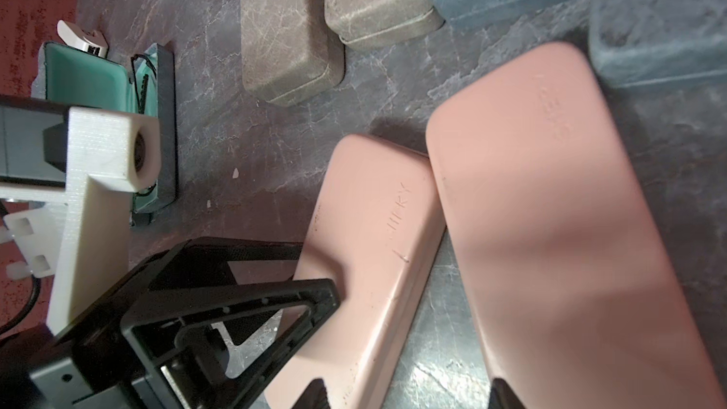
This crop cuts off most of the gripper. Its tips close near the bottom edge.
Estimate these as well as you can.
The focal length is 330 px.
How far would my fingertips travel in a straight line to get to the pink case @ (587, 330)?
Roughly 0.064 m.
